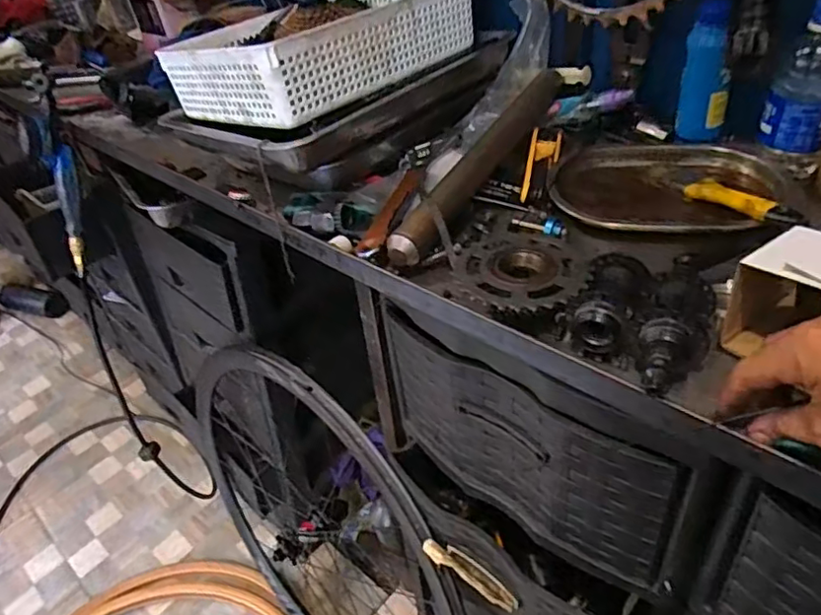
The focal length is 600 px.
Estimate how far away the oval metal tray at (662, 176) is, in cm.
61.6
